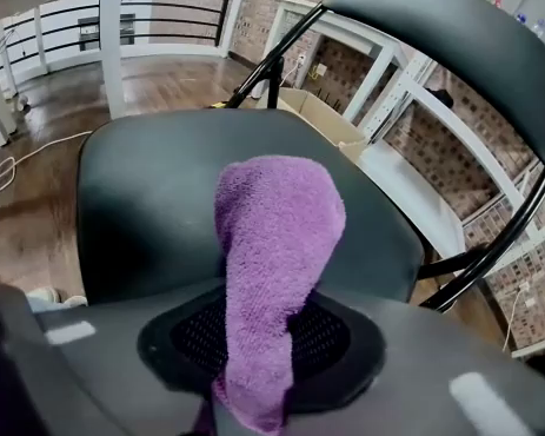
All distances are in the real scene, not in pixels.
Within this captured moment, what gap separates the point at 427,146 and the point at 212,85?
1.701 meters

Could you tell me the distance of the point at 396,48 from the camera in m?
0.483

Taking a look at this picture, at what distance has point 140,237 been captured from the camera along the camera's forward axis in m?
0.115

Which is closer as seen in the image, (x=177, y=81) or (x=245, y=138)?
(x=245, y=138)

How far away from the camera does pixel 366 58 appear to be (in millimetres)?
922

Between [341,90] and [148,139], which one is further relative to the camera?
[341,90]

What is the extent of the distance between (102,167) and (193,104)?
1066 mm

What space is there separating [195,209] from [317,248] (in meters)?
0.111

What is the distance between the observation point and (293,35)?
0.210m

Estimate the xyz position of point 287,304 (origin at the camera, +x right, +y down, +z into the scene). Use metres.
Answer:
(0.007, 0.038, 0.076)

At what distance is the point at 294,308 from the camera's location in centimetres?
7.8

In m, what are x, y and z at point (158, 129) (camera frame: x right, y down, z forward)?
(-0.140, -0.105, 0.176)

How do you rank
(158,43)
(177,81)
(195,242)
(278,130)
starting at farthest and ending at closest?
(158,43) → (177,81) → (278,130) → (195,242)

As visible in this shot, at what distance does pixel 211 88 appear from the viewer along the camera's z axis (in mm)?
1087

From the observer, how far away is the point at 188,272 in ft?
0.386

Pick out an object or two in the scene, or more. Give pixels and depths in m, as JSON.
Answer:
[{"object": "cloth", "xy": [276, 246], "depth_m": 0.072}, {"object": "seat", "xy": [146, 187], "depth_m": 0.135}]

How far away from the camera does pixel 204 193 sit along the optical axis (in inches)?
6.08

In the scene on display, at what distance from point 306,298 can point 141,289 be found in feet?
0.341
